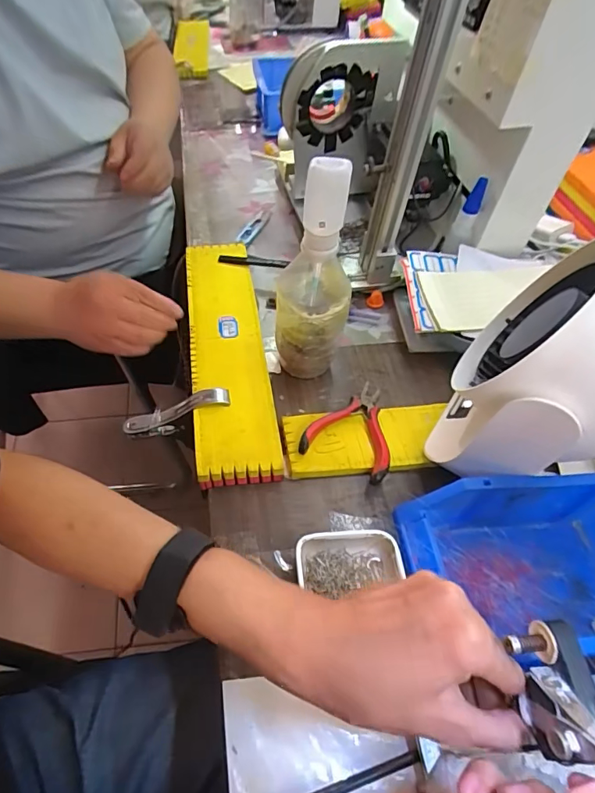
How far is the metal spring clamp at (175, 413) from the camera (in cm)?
48.7
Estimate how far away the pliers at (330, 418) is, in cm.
45.1
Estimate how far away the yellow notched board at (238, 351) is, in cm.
53.0
